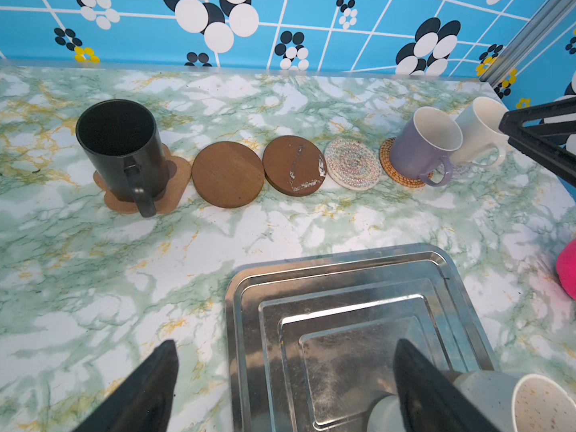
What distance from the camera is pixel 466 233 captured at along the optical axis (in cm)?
47.1

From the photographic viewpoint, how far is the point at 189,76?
19.27 inches

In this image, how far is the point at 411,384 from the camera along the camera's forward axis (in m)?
0.085

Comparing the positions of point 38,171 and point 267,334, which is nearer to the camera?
point 267,334

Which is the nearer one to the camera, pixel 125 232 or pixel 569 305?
pixel 125 232

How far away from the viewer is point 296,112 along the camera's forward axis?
1.665 ft

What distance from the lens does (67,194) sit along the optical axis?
356 mm

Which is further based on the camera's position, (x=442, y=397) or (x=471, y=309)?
(x=471, y=309)

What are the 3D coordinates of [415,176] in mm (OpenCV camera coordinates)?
(227, -66, 479)

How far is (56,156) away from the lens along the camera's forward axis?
374mm

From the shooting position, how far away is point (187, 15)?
45.5 cm

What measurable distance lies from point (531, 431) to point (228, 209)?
0.438m

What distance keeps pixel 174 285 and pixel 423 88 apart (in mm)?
652

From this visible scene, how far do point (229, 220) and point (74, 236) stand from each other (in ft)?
0.638

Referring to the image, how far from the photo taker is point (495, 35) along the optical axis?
2.085 ft

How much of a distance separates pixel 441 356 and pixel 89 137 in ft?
1.676

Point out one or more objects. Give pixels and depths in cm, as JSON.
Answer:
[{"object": "lavender cup", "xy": [421, 150], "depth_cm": 42.7}]

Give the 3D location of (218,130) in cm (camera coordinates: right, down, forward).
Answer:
(-11.8, -13.9, 45.3)
